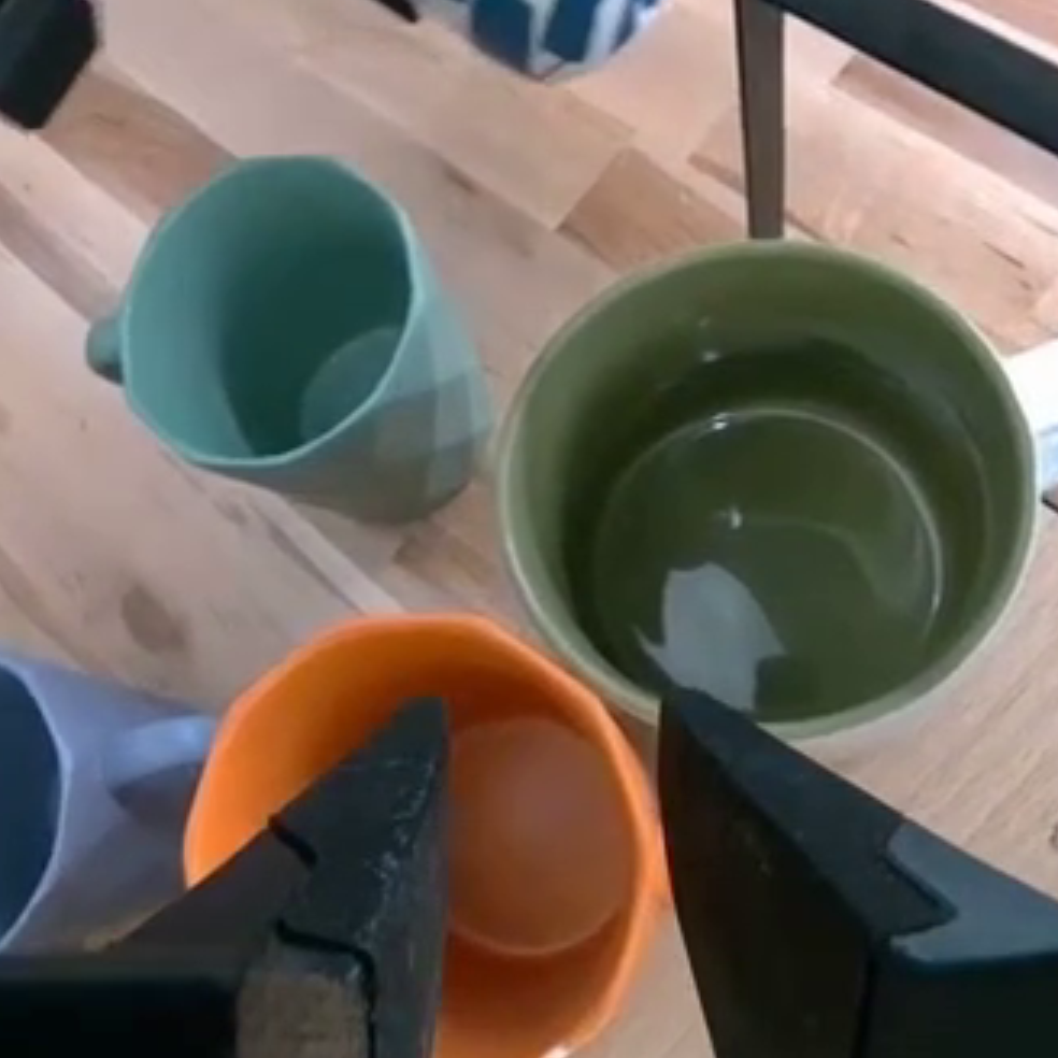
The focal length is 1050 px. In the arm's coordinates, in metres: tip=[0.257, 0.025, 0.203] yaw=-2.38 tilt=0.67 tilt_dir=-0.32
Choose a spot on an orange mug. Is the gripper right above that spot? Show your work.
Orange mug: pixel (491, 846)
Spot straight below the gripper: (755, 772)
Gap right in the picture ≈ -0.063 m
Gap up in the picture ≈ -0.020 m
Picture right, in the arm's axes = (cos(yaw), sin(yaw)) = (cos(-2.38), sin(-2.38)) = (-0.724, -0.690)
Picture up, in the arm's axes = (-sin(yaw), cos(yaw)) = (0.690, -0.724)
Move = gap right * picture right + gap up * picture up = -0.063 * (-0.724, -0.690) + (-0.020) * (0.690, -0.724) = (0.032, 0.058) m
New position = tip + move = (0.257, 0.025) + (0.032, 0.058) = (0.289, 0.083) m
Distance to move = sqrt(0.032^2 + 0.058^2) = 0.066 m
Lined up (within 0.02 m)? 0.066 >= 0.02, so no
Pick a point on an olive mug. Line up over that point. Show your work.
Olive mug: pixel (782, 488)
Spot straight below the gripper: (755, 772)
Gap right in the picture ≈ 0.015 m
Gap up in the picture ≈ 0.072 m
Picture right, in the arm's axes = (cos(yaw), sin(yaw)) = (cos(-2.38), sin(-2.38)) = (-0.724, -0.690)
Picture up, in the arm's axes = (-sin(yaw), cos(yaw)) = (0.690, -0.724)
Move = gap right * picture right + gap up * picture up = 0.015 * (-0.724, -0.690) + 0.072 * (0.690, -0.724) = (0.039, -0.062) m
New position = tip + move = (0.257, 0.025) + (0.039, -0.062) = (0.296, -0.037) m
Distance to move = sqrt(0.039^2 + (-0.062)^2) = 0.073 m
Lined up already (within 0.02 m)? 0.073 >= 0.02, so no
